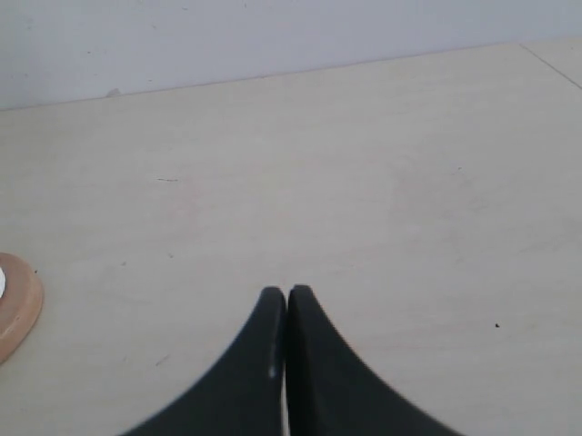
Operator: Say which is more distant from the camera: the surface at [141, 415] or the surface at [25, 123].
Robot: the surface at [25, 123]
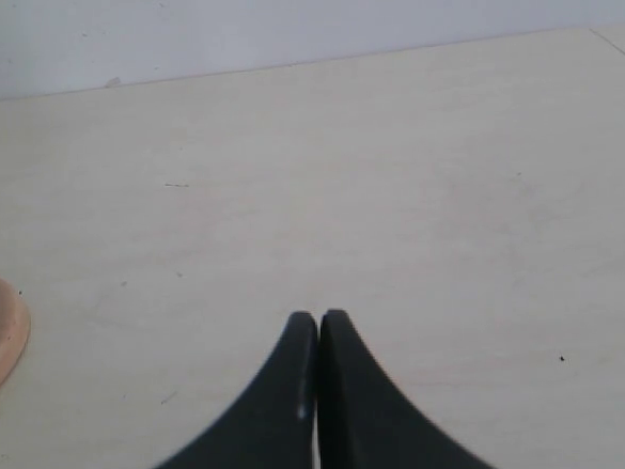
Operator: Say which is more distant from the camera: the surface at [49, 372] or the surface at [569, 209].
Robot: the surface at [569, 209]
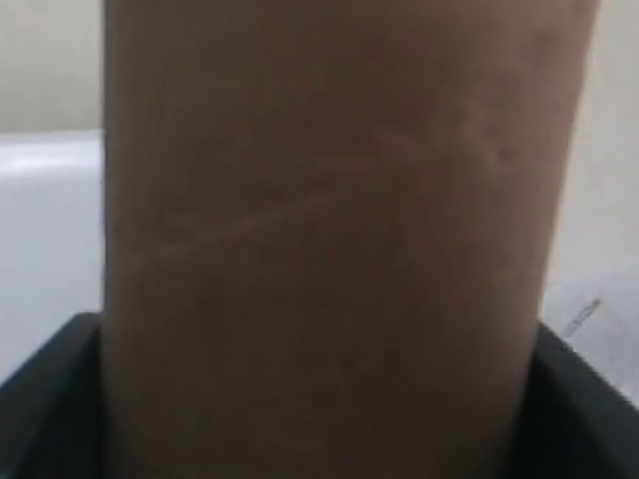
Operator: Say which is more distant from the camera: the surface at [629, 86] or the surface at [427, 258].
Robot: the surface at [629, 86]
